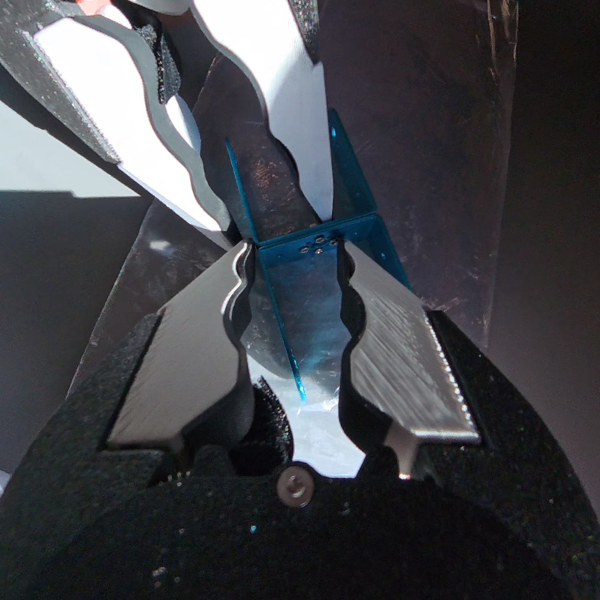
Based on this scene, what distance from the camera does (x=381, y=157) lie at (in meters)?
0.174

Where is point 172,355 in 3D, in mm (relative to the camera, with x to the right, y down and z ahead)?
(-31, 13, 80)

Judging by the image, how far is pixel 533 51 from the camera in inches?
7.32

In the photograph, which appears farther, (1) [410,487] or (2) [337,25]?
(2) [337,25]

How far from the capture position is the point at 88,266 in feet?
0.539

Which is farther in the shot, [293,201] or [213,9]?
[293,201]

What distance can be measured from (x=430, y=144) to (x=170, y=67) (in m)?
0.135

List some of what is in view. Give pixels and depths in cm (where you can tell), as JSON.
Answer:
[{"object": "blue bracket", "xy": [306, 251], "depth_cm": 15.4}, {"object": "clear bag", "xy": [417, 136]}]

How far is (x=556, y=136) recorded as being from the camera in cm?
17.5

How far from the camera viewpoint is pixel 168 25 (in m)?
0.194

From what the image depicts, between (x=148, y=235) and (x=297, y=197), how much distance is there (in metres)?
0.079

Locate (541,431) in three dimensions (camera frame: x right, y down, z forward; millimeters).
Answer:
(47, 25, 66)

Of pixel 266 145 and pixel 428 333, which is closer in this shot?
pixel 428 333

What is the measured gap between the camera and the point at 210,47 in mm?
190

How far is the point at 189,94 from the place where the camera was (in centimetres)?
18.4

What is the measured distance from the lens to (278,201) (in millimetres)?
168

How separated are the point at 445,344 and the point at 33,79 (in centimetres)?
14.6

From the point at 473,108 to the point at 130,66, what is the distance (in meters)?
0.177
